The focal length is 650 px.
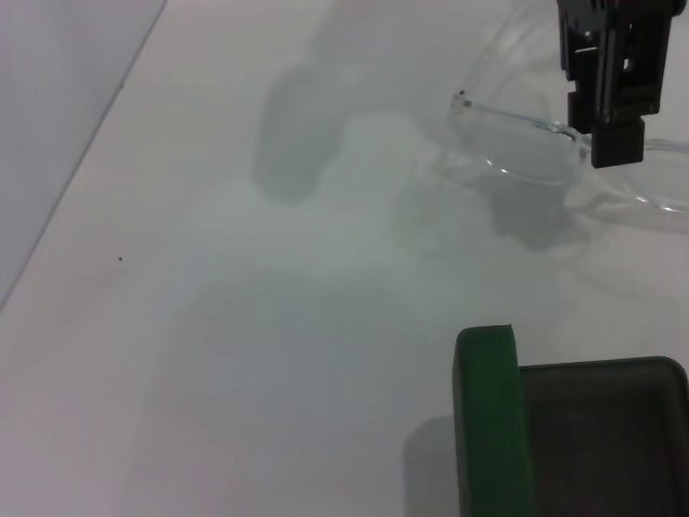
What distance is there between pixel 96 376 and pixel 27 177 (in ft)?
0.42

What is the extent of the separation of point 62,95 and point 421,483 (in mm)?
303

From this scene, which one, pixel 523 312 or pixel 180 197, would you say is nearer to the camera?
pixel 523 312

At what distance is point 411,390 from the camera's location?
0.28 m

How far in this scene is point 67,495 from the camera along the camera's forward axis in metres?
0.31

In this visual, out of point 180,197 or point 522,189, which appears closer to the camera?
point 522,189

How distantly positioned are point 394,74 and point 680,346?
204mm

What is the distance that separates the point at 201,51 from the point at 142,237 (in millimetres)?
139

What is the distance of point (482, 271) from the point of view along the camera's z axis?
0.29m

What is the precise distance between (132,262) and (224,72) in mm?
135

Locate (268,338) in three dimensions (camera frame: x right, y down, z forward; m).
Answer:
(-0.033, 0.037, 0.314)

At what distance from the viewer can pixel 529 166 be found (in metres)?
0.31

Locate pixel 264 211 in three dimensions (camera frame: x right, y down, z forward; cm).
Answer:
(-3.9, -2.7, 35.1)

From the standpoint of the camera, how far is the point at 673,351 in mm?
254

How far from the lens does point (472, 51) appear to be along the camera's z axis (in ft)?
1.18

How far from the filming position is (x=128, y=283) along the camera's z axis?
35.7 cm

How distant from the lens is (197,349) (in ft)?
1.06

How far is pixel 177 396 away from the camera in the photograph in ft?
1.04

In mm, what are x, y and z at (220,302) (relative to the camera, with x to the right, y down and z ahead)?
(-59, 21, 333)

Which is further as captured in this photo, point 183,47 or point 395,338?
point 183,47

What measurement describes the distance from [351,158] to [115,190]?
148 mm
